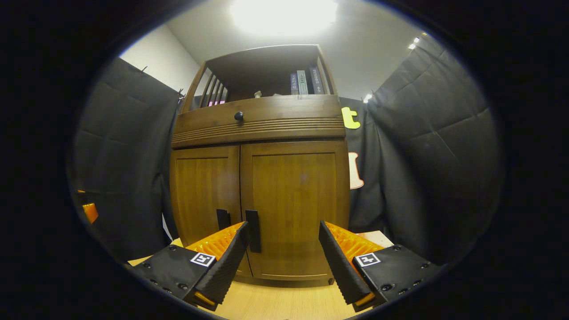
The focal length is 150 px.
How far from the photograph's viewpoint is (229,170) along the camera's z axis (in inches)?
13.83

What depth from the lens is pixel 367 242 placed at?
0.086m

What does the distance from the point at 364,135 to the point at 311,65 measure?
2.913 ft

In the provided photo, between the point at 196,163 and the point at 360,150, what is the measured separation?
4.063 ft

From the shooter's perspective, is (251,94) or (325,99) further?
(251,94)

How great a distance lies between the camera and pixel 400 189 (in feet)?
2.267

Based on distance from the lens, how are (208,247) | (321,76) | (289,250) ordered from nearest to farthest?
1. (208,247)
2. (289,250)
3. (321,76)

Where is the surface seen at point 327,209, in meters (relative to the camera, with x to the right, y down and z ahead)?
(0.102, 0.125, 0.316)

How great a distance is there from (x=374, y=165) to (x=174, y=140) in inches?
50.03

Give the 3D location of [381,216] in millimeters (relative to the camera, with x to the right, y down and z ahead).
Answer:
(680, 423, 779)

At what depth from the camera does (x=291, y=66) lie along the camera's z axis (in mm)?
626

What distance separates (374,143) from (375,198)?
0.533 metres

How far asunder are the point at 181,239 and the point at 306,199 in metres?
0.471

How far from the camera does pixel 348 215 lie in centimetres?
30.9

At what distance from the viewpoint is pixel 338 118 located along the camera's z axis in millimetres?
339

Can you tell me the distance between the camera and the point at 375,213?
842 mm

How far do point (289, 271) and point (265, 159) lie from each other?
14.73 inches

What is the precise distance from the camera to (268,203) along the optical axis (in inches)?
13.10

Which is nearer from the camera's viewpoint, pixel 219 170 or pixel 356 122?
pixel 219 170

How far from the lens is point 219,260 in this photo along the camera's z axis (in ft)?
0.218

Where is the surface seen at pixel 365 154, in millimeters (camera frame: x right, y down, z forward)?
(702, -85, 1109)

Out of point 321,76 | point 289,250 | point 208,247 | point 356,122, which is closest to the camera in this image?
point 208,247

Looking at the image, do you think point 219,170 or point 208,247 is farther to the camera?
point 219,170
